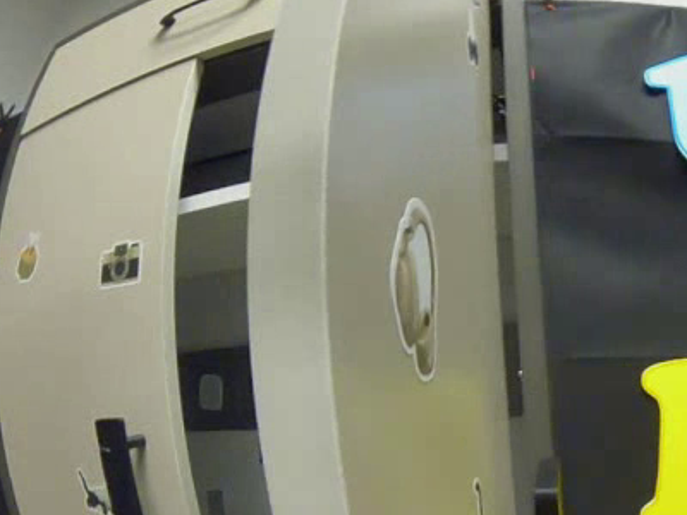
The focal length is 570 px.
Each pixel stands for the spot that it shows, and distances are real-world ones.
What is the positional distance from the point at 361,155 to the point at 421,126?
0.152 ft

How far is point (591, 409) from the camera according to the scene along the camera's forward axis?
60.4 centimetres

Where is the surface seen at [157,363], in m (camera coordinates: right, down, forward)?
(-0.110, 0.059, 0.303)

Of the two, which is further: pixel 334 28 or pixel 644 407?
pixel 644 407

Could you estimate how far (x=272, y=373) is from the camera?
99mm

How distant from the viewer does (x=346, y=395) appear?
98 millimetres

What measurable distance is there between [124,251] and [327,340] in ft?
0.893

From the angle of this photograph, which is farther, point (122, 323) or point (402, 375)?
point (122, 323)

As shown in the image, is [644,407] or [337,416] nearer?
[337,416]

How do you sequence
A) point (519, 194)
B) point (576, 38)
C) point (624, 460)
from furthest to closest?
point (576, 38) > point (624, 460) > point (519, 194)

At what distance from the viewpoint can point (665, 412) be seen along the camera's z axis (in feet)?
1.885

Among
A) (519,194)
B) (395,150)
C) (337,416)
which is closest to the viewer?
(337,416)

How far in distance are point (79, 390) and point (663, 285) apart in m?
0.657

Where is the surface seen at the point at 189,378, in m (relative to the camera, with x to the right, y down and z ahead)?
(-0.199, 0.154, 0.662)

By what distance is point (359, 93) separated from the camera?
0.390ft

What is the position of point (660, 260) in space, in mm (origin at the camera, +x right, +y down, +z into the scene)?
(403, -11, 631)

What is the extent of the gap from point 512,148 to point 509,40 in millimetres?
75

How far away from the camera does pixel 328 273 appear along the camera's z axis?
10.0 centimetres

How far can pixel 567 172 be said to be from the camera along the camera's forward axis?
69.8cm

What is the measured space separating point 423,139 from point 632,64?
0.757 m

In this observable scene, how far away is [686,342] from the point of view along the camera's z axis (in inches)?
23.34

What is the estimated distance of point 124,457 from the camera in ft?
0.842

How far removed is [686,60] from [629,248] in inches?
15.11
